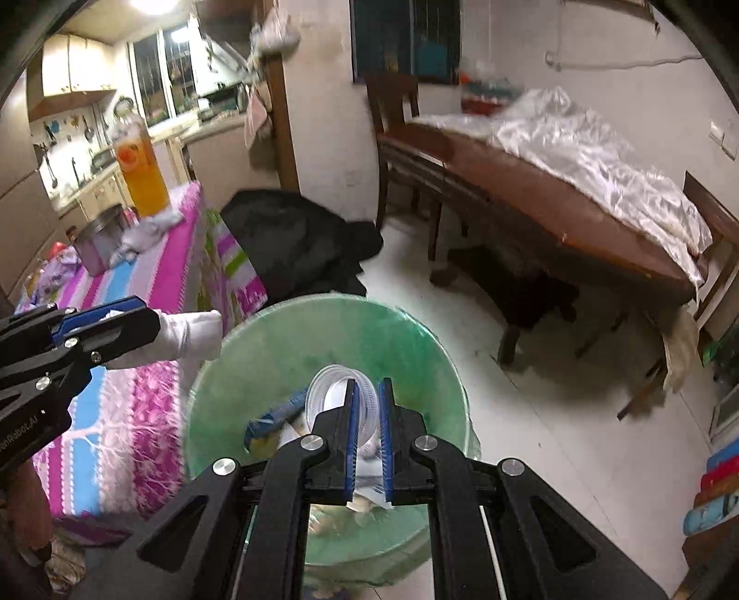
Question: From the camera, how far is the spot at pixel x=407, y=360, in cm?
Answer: 28.3 cm

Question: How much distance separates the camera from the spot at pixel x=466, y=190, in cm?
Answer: 48.9 cm

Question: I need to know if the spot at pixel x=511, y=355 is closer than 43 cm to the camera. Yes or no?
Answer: no

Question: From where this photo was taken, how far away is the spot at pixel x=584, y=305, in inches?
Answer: 46.9 in

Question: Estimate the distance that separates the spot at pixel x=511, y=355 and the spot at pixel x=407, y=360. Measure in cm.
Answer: 89.8 cm

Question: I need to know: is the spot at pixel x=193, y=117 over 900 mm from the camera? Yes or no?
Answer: yes

